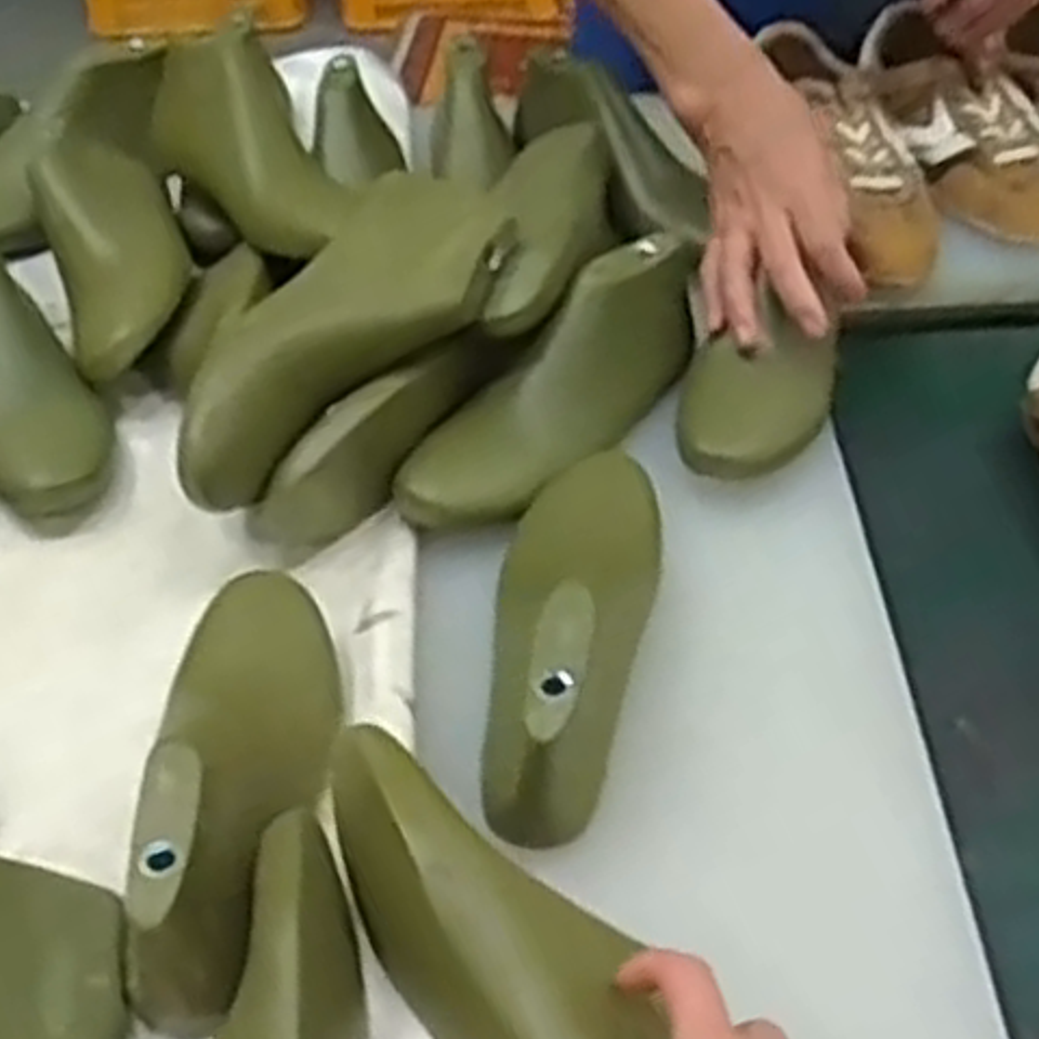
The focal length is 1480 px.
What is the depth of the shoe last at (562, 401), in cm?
80.3
